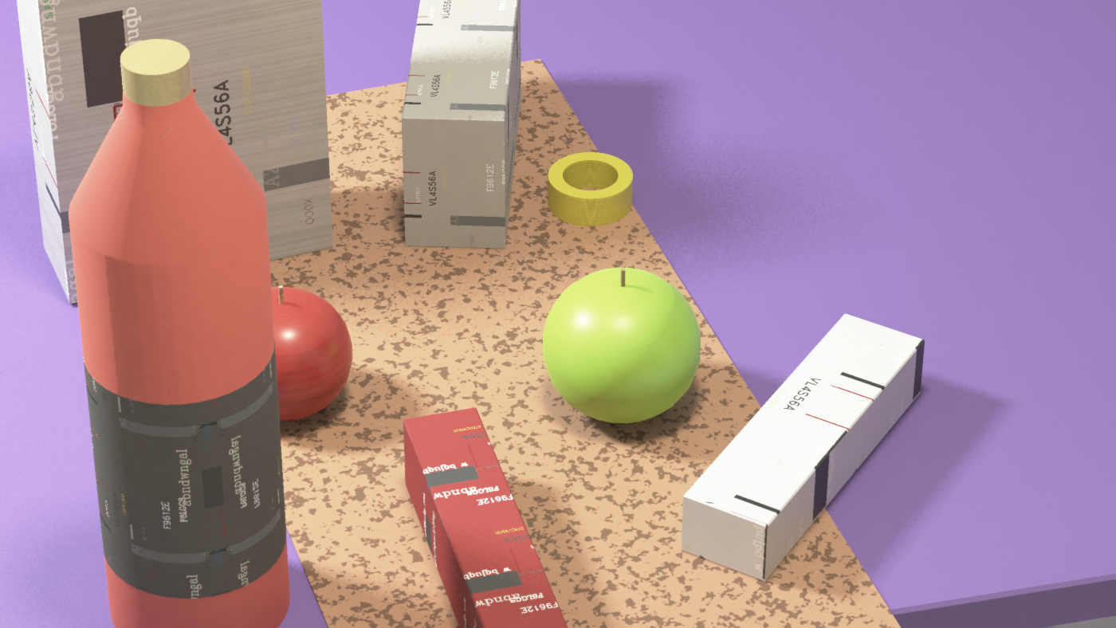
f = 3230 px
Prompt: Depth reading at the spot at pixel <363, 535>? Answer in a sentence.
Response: I'd say 1.62 meters.

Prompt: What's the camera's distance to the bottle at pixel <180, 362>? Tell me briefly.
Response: Around 1.44 meters.

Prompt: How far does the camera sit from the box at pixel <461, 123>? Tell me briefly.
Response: Depth: 1.78 meters.

